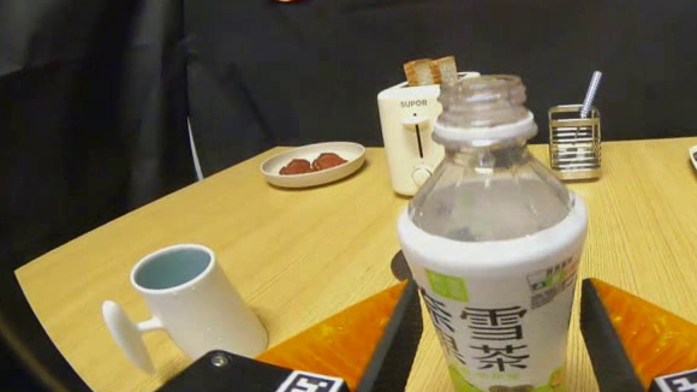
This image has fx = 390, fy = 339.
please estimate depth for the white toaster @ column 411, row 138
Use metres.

0.488 m.

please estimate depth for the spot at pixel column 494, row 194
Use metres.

0.106 m.

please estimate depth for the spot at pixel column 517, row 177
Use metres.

0.106 m.

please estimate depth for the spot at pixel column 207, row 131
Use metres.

1.137 m.

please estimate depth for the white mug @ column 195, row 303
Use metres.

0.259 m.

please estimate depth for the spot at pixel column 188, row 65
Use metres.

1.095 m.

